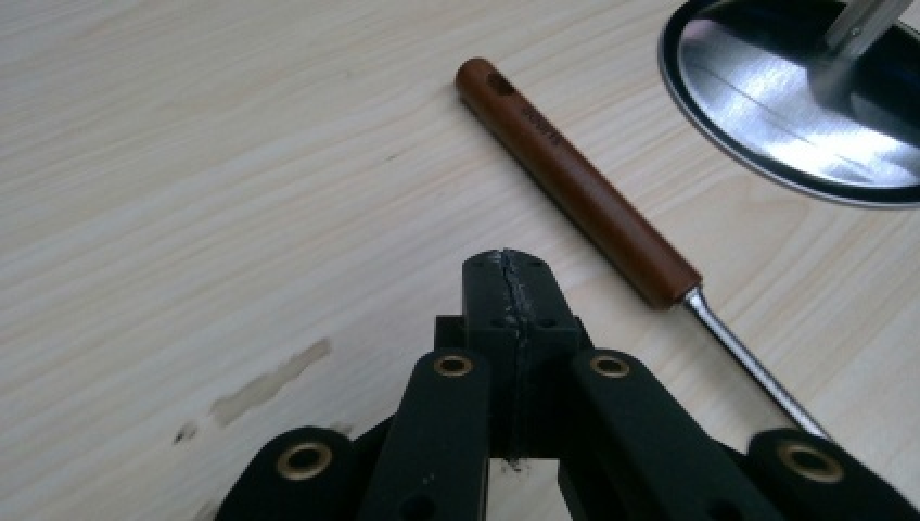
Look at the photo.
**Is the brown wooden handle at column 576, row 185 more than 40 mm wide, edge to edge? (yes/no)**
No.

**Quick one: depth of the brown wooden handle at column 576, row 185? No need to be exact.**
It's roughly 0.17 m from the lens.

